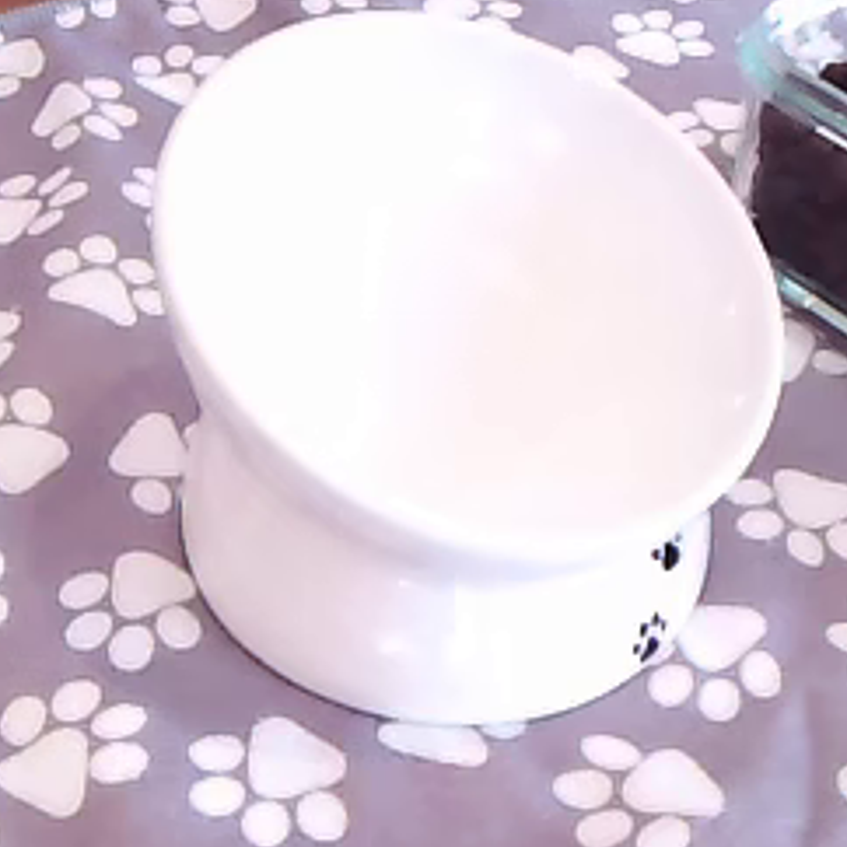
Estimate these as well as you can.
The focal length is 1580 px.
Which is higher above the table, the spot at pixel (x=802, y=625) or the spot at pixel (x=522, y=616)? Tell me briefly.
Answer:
The spot at pixel (x=522, y=616) is higher.
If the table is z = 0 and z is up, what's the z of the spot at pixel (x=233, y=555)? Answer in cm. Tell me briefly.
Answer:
Its height is 2 cm.
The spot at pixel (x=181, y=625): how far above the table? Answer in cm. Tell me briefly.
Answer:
Its height is 0 cm.
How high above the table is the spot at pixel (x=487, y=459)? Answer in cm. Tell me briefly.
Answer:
It's 4 cm up.
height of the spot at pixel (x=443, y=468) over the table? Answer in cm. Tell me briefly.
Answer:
It's 4 cm up.
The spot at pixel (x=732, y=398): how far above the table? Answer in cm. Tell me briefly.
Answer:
It's 5 cm up.
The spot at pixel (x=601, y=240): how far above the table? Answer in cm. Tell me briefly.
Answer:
Its height is 5 cm.
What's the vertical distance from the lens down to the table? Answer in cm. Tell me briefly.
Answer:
It's 26 cm up.
